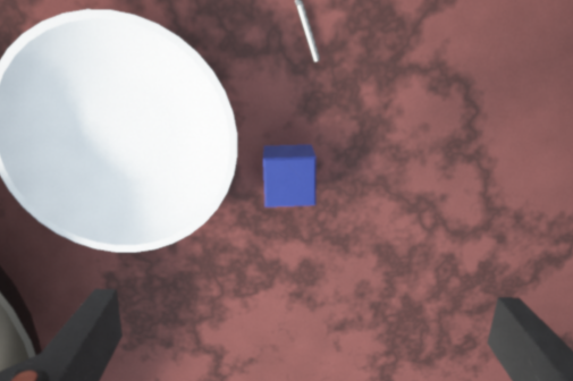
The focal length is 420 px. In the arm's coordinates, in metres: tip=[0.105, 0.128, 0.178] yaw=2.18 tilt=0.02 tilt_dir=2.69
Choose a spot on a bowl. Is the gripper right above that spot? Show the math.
Bowl: pixel (110, 130)
Going straight down, the gripper lands at: (291, 200)
Gap right in the image: about -0.084 m
Gap up in the image: about 0.034 m
Image right, in the arm's axes = (cos(yaw), sin(yaw)) = (cos(2.18), sin(2.18)) = (-0.572, 0.820)
Image up, in the arm's axes = (-sin(yaw), cos(yaw)) = (-0.820, -0.572)
Move = gap right * image right + gap up * image up = -0.084 * (-0.572, 0.820) + 0.034 * (-0.820, -0.572) = (0.020, -0.088) m
New position = tip + move = (0.105, 0.128) + (0.020, -0.088) = (0.125, 0.040) m
Length of the move = sqrt(0.020^2 + (-0.088)^2) = 0.090 m
Lined up (within 0.02 m)? 0.090 >= 0.02, so no
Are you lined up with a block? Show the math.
Block: pixel (289, 175)
Going straight down, the gripper lands at: (291, 200)
Gap right in the image: about -0.002 m
Gap up in the image: about 0.021 m
Image right, in the arm's axes = (cos(yaw), sin(yaw)) = (cos(2.18), sin(2.18)) = (-0.572, 0.820)
Image up, in the arm's axes = (-sin(yaw), cos(yaw)) = (-0.820, -0.572)
Move = gap right * image right + gap up * image up = -0.002 * (-0.572, 0.820) + 0.021 * (-0.820, -0.572) = (-0.016, -0.014) m
New position = tip + move = (0.105, 0.128) + (-0.016, -0.014) = (0.089, 0.114) m
Length of the move = sqrt((-0.016)^2 + (-0.014)^2) = 0.021 m
Lined up (within 0.02 m)? 0.021 >= 0.02, so no
